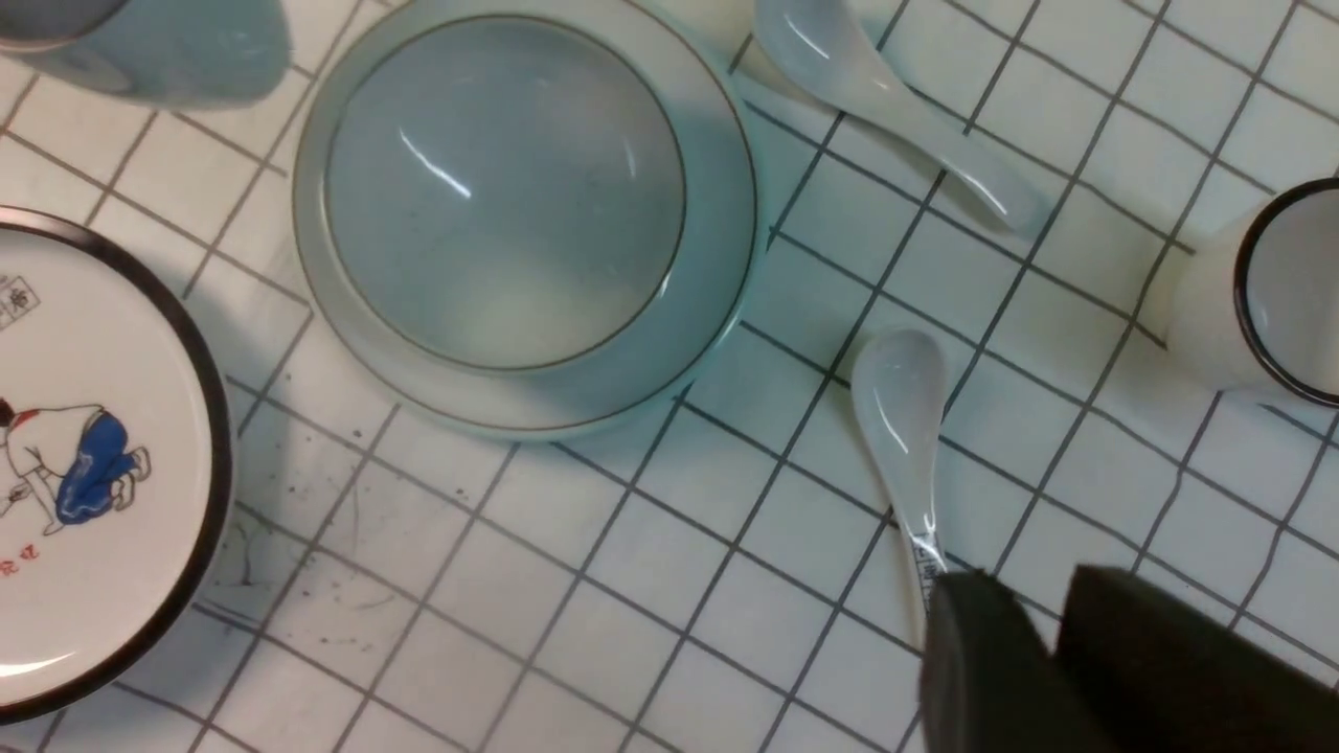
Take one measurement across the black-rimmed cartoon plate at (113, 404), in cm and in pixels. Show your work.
Real size ≈ 15.4 cm
Edges: (116, 246), (116, 676)
Apparent size = 676 - 246 = 430 px
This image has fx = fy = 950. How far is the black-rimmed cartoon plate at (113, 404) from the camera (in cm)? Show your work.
Distance from the camera = focal length × real size / apparent size = 950 × 15.4 / 430 = 34.0 cm
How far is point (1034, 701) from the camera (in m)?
0.080
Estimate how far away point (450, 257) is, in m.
0.351
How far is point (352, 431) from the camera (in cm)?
36.7
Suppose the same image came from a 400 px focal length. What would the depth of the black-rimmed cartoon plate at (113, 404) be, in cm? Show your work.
Distance from the camera = focal length × real size / apparent size = 400 × 15.4 / 430 = 14.3 cm
